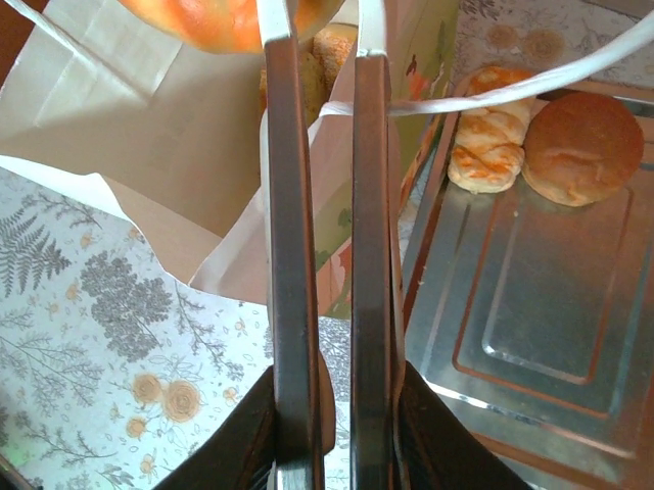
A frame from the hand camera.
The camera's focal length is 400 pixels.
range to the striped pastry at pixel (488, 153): 33.2 cm
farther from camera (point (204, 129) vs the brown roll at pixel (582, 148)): the brown roll at pixel (582, 148)
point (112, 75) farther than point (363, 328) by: 10.0 cm
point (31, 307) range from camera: 44.4 cm
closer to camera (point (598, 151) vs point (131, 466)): point (598, 151)
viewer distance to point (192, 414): 38.5 cm
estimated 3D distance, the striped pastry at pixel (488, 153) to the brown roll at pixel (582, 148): 7.1 cm
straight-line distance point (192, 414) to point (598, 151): 42.6 cm
